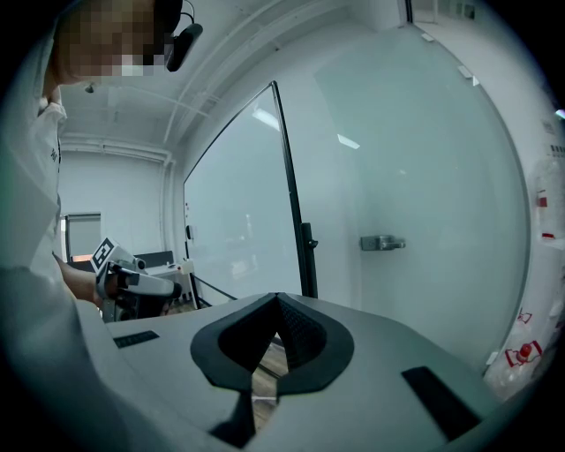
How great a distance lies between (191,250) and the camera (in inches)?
37.75

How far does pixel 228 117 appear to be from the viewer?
4.229 feet

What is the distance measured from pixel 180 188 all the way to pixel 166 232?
2.819ft

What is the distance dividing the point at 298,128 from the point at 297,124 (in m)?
0.04

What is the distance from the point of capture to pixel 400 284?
0.51 metres

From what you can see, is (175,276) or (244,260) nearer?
(244,260)

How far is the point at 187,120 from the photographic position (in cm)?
162.3

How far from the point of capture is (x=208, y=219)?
681 mm

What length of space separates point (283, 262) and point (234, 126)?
2.062 ft

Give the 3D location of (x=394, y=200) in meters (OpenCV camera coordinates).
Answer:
(0.545, -0.115, 0.536)

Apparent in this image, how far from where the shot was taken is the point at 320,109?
27.89 inches

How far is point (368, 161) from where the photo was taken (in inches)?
23.36

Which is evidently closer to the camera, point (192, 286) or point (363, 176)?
point (363, 176)

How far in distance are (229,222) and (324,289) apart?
2.240ft

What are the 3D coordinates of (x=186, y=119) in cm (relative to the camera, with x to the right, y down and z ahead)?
(-158.7, -174.4, 159.8)

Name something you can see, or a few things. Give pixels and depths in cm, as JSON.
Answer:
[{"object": "whiteboard", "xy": [234, 230], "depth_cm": 53.7}, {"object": "metal handle", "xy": [381, 242], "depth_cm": 56.5}]

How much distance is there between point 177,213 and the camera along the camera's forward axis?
81.59 inches

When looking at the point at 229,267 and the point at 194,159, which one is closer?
the point at 229,267
